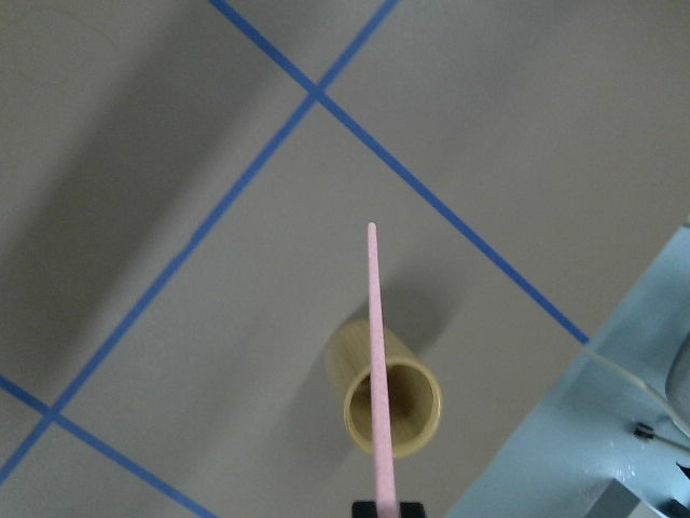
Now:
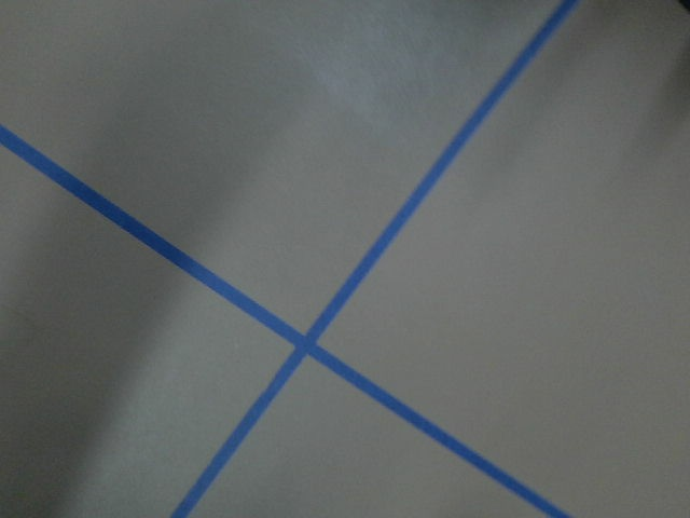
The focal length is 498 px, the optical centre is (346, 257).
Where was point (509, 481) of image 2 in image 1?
[467, 228]
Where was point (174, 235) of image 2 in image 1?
out of view
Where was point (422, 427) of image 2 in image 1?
[402, 173]
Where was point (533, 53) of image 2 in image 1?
out of view
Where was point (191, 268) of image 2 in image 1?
[235, 21]
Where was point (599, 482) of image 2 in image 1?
[539, 241]
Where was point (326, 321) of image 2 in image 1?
[334, 77]
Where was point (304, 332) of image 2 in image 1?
[317, 84]
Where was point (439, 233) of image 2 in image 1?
[425, 18]
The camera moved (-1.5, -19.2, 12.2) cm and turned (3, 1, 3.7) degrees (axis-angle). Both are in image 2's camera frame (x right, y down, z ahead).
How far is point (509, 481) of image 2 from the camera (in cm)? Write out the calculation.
In image 1: (467, 228)
Lens distortion: small
With the camera's turn undone = (467, 228) rotated by (-3, -1, -3.7) degrees = (456, 247)
Disparity in y = 247 − 481 = -234 px
Pixels from centre = 247 − 257 = -10 px
Depth = (focal length × move down − pixels from centre × move ahead) ÷ disparity = (498 × (-19.2) − (-10) × 12.2) ÷ (-234) = (-9561.6 − (-122)) ÷ (-234) = -9439.6 ÷ (-234) = 40.3 cm
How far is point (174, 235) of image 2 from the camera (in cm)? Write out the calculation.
In image 1: out of view, so can't triangulate
Depth by eye ≈ 33.9 cm
